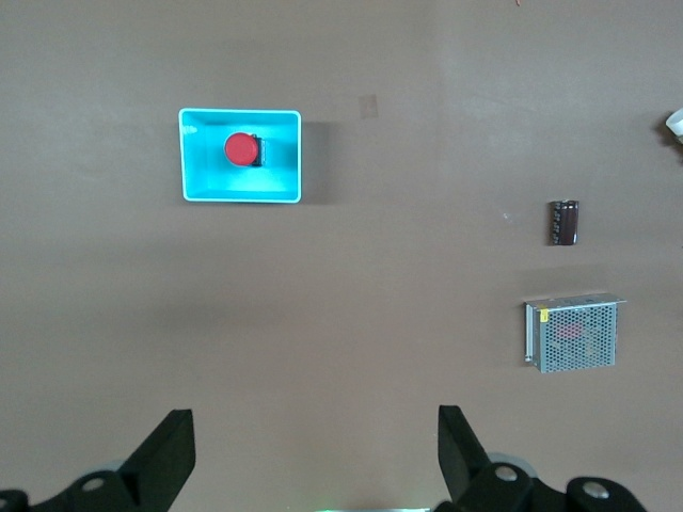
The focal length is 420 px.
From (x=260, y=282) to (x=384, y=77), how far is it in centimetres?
32.8

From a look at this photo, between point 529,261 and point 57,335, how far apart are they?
70.6cm

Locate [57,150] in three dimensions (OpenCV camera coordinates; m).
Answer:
(-0.390, -0.149, 0.555)

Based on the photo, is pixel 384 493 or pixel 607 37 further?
pixel 384 493

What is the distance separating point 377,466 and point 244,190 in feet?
1.579

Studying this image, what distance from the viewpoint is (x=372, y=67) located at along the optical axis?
0.539 metres

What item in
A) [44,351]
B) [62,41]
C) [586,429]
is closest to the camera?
[62,41]

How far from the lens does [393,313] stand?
0.611m

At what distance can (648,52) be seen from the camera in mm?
540

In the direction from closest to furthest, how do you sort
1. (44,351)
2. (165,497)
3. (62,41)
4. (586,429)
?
(165,497) → (62,41) → (44,351) → (586,429)

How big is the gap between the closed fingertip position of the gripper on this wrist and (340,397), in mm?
498

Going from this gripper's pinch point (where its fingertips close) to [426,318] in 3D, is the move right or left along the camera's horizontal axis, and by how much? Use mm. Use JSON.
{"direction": "right", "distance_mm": 131}

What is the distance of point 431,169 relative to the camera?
1.865ft

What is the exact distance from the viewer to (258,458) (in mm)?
660

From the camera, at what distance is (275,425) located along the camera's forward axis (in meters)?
0.648

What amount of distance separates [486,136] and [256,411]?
1.731 feet

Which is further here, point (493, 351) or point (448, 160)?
point (493, 351)

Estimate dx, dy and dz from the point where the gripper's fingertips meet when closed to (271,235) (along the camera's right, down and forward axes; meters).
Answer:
(-0.093, -0.098, 0.420)

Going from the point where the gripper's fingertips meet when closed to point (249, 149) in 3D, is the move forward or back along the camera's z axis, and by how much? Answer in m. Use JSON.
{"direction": "forward", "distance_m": 0.321}

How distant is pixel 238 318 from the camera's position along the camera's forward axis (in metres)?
0.610

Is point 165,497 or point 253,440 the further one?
point 253,440

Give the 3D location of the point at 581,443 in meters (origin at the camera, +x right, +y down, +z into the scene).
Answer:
(0.382, 0.296, 0.663)

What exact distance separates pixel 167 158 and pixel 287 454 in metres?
0.485

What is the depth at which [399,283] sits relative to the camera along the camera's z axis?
0.602m

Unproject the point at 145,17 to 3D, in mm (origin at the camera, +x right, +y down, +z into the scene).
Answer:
(-254, -311, 523)

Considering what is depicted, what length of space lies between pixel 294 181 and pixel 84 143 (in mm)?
286

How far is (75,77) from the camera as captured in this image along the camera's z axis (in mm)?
536
